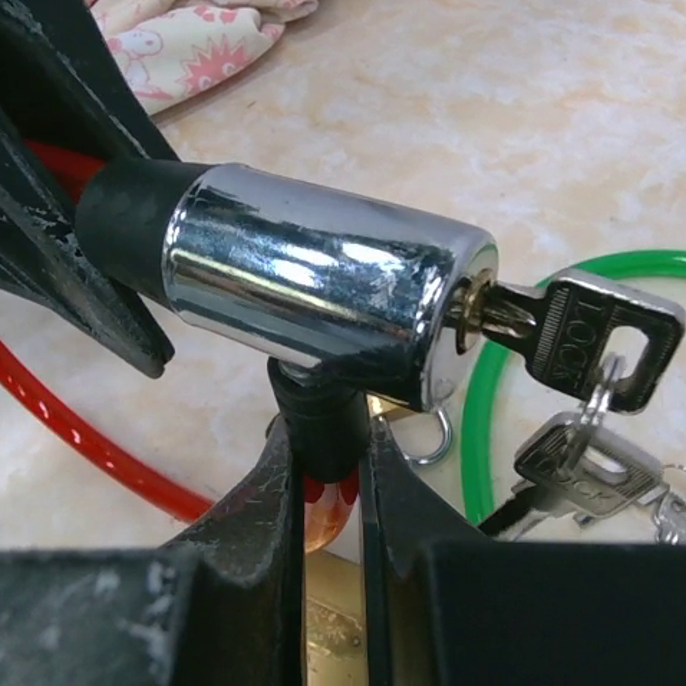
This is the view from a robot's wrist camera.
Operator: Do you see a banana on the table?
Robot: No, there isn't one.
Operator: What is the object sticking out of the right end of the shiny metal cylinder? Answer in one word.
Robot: Key
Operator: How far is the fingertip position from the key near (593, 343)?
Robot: 8.6 centimetres
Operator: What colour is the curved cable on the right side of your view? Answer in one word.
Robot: Green
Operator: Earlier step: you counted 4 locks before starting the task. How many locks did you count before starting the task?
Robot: 4 locks
